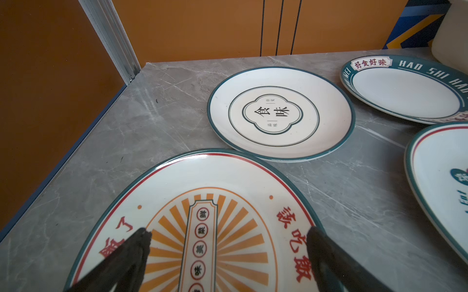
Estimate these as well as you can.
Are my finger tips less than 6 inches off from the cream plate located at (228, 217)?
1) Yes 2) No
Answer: 1)
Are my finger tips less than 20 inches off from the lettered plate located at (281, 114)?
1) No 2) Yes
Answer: 2)
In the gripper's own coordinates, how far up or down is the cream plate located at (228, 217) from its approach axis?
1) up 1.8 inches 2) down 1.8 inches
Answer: 2)
